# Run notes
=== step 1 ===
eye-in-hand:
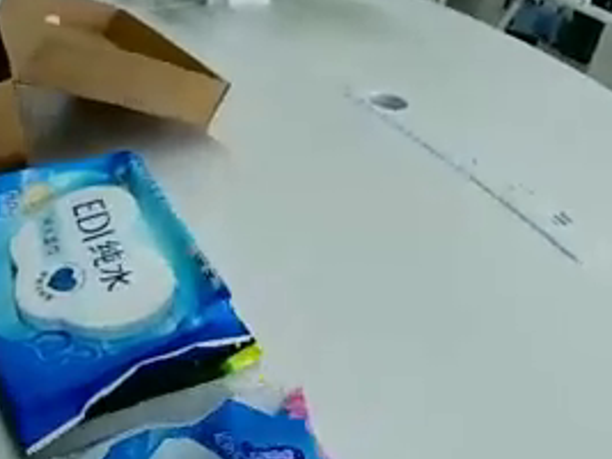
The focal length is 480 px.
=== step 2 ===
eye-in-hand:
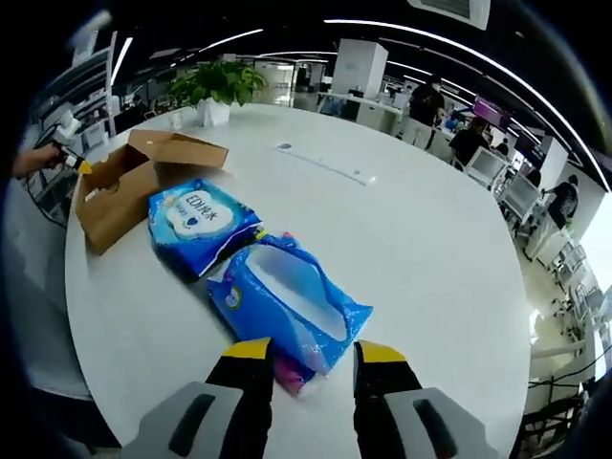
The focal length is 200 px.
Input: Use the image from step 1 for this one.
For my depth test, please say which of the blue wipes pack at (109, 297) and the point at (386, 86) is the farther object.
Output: point at (386, 86)
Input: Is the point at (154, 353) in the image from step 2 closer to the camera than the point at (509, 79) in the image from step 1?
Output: Yes
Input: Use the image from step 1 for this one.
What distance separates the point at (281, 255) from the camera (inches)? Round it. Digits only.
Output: 11
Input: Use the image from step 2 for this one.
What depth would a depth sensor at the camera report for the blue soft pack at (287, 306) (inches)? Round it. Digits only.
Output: 5
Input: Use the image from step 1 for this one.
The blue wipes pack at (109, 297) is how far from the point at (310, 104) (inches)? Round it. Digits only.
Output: 12
